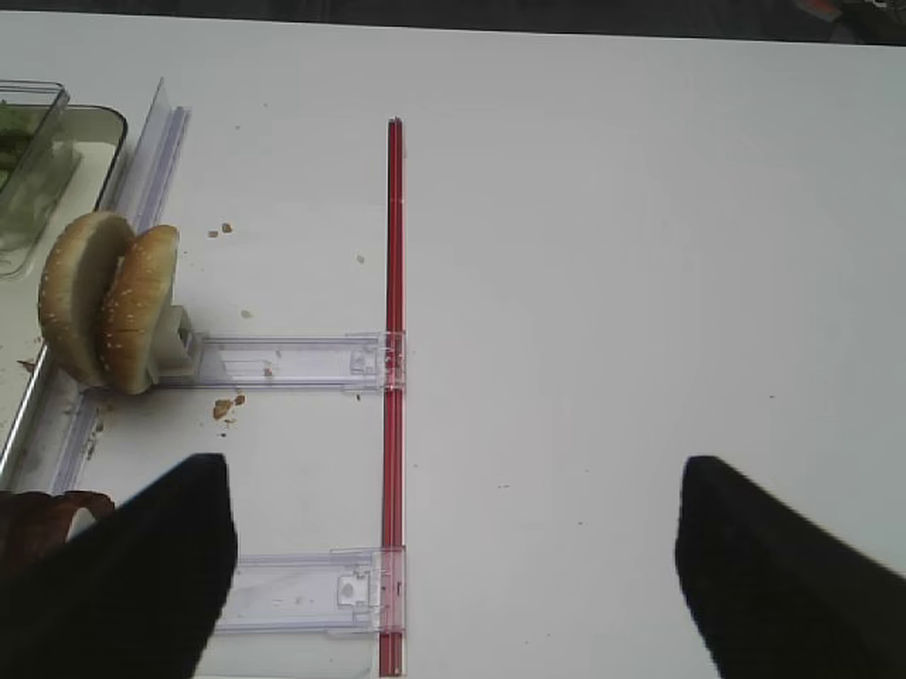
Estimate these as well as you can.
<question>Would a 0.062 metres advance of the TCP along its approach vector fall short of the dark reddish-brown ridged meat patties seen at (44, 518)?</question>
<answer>yes</answer>
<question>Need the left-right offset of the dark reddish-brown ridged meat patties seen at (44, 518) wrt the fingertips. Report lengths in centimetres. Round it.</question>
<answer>For the dark reddish-brown ridged meat patties seen at (44, 518): 17 centimetres left.</answer>
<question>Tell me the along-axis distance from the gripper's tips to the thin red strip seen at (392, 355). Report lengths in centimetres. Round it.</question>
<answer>About 28 centimetres along the axis.</answer>
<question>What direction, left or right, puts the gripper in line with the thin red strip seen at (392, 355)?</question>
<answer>Confirmed: left.</answer>
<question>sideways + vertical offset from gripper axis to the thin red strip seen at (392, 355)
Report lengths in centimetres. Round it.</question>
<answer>The alignment correction needed for the thin red strip seen at (392, 355) in the tool frame is 4 centimetres left and 10 centimetres down.</answer>
